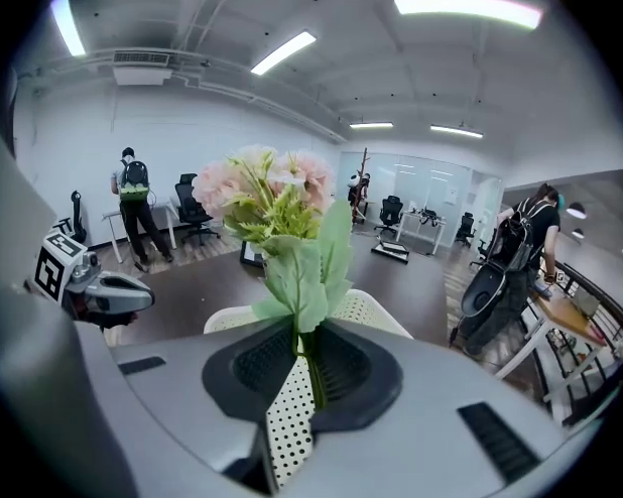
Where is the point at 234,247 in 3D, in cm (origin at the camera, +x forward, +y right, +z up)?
(233.4, -126.1, 1.8)

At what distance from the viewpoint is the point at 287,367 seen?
0.089 metres

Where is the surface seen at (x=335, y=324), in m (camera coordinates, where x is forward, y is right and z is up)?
(0.087, 0.014, -0.045)

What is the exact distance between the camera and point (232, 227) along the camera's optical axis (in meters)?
0.100

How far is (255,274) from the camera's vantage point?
0.508 meters

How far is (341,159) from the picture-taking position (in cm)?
511.7

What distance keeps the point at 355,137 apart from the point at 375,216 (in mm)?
2914

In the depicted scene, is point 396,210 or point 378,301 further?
point 396,210

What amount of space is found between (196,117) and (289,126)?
2440 millimetres

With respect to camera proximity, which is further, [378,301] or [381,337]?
[378,301]

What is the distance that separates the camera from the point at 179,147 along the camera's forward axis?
2.057 m

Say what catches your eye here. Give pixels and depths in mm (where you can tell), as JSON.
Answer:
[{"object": "green stems", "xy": [317, 380]}, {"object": "blooms", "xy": [266, 196], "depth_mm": 96}]

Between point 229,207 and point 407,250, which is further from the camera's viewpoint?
point 407,250

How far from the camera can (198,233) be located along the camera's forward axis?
7.749ft

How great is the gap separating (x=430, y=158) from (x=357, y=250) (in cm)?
475.3

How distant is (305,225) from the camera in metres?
0.102

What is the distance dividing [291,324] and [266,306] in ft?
0.078

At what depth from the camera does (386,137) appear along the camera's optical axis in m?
3.906
